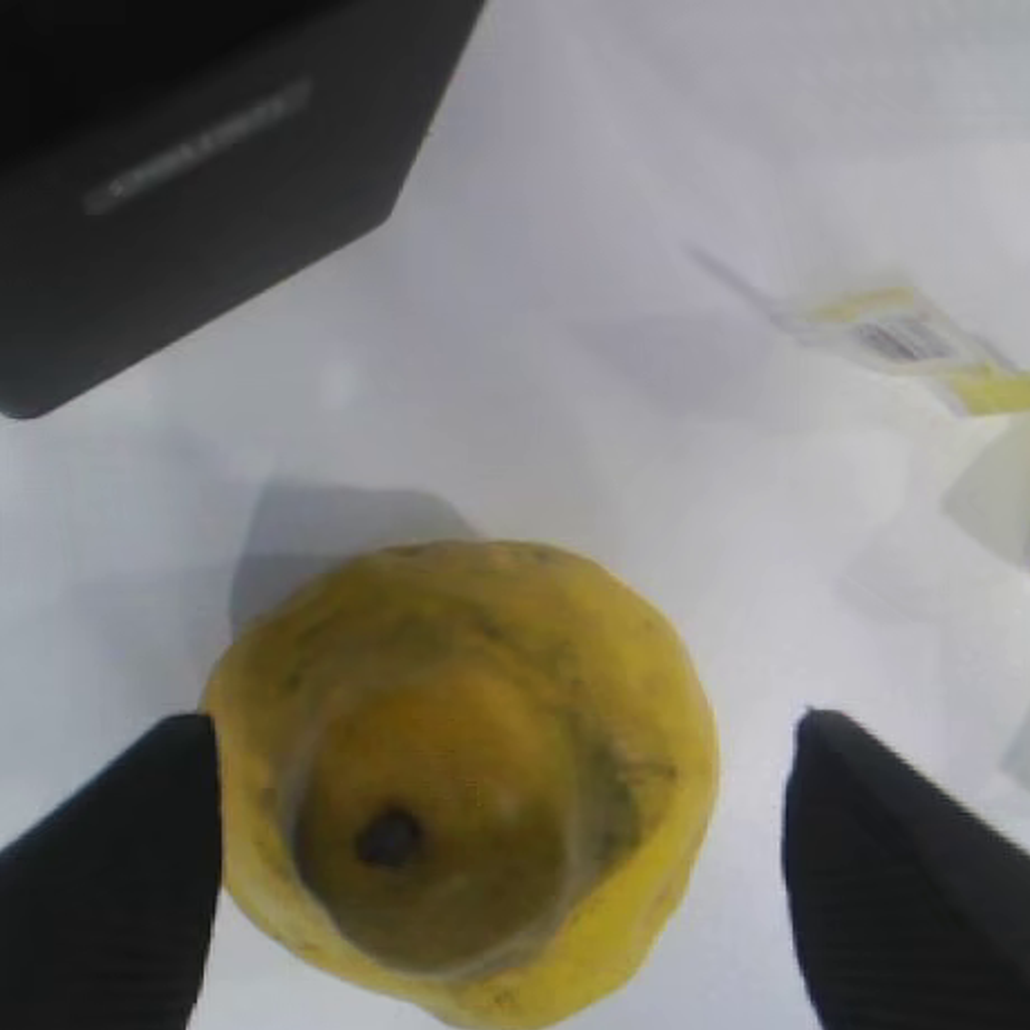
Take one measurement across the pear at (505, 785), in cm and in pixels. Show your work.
Real size ≈ 7.0 cm
Endpoints: (217, 665), (694, 864)
Size in the image = √((694 − 217)² + (864 − 665)²) = 517 px
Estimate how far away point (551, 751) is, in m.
0.118
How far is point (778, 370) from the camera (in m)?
0.206
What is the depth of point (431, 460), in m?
0.192
